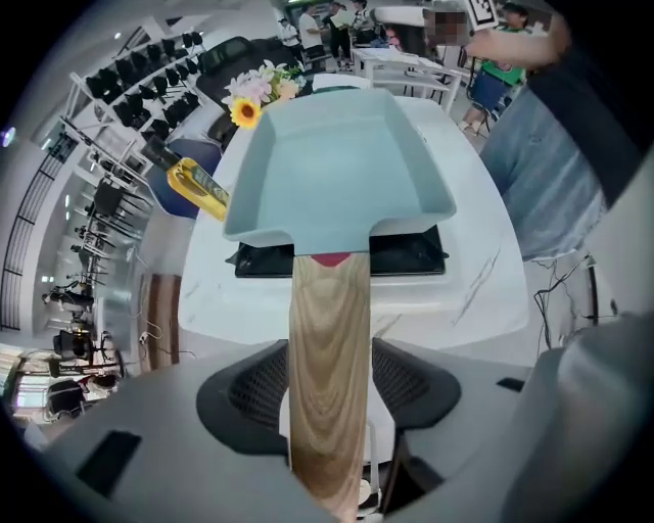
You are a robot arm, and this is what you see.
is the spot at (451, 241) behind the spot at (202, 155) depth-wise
No.
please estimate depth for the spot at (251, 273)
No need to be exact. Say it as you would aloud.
Twenty-four centimetres.
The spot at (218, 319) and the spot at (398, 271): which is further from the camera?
The spot at (218, 319).
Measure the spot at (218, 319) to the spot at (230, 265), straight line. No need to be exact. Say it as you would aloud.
Eleven centimetres.
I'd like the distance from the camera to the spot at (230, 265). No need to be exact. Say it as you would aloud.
Twenty-seven centimetres.
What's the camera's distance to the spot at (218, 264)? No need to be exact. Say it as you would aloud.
Twenty-seven centimetres.
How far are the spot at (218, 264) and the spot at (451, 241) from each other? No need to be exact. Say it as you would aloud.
Forty-four centimetres.
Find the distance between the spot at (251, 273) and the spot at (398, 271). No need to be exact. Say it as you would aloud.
Twenty-three centimetres.
